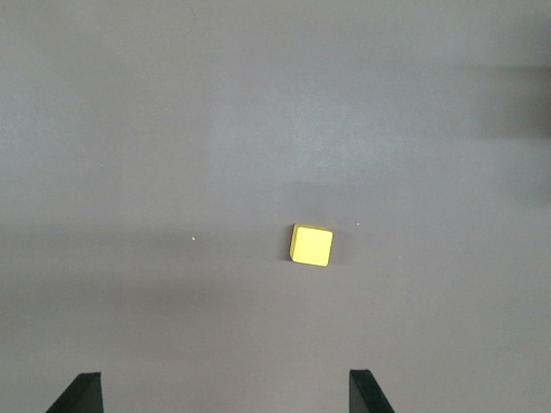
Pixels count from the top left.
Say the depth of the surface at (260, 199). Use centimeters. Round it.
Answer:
63 cm
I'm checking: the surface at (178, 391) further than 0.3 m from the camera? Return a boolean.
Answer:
true
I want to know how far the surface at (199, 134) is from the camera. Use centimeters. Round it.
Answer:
61 cm
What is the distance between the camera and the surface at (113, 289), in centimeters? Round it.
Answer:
62 cm
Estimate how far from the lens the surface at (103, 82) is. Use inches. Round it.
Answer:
24 in
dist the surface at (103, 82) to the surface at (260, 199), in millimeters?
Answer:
284 mm
